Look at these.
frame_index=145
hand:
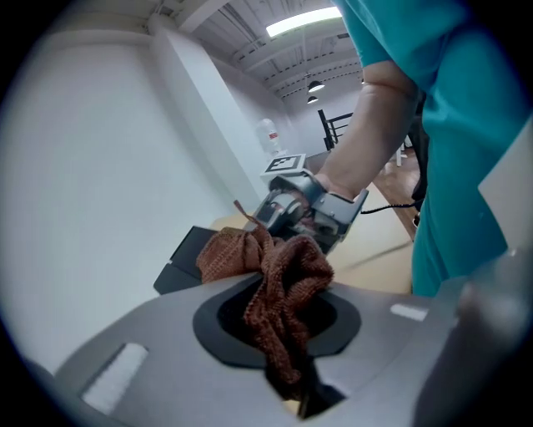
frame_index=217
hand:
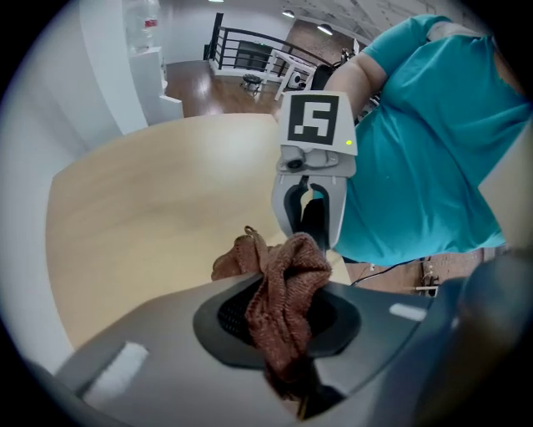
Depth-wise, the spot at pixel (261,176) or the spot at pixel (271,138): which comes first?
spot at pixel (261,176)
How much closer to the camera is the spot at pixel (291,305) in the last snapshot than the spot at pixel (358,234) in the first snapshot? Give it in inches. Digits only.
9.9
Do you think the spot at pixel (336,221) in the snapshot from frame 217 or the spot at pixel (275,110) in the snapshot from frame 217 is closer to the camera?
spot at pixel (336,221) in the snapshot from frame 217
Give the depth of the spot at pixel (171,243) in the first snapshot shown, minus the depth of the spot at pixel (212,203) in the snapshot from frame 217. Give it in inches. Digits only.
12.5
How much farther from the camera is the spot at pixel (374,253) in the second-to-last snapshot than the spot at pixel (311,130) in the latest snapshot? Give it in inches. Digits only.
5.7
